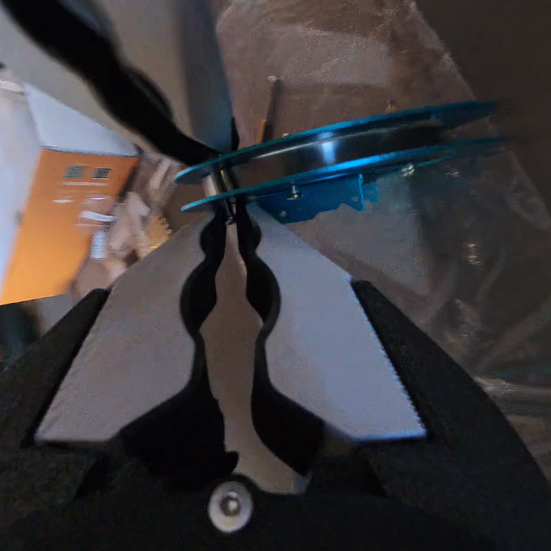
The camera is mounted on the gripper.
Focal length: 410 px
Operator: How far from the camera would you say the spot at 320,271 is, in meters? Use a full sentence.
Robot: Relative to the camera, the spot at 320,271 sits at a depth of 0.101 m.
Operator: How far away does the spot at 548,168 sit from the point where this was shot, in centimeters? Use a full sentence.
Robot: The spot at 548,168 is at a depth of 16.7 cm.
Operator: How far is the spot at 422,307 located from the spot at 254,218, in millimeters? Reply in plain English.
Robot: Straight-line distance, the spot at 422,307 to the spot at 254,218: 122 mm.
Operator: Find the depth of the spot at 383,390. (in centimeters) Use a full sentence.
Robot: The depth of the spot at 383,390 is 7.5 cm.
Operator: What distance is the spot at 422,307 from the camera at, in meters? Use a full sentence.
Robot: Relative to the camera, the spot at 422,307 sits at a depth of 0.209 m.
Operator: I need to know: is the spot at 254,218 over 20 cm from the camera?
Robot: No
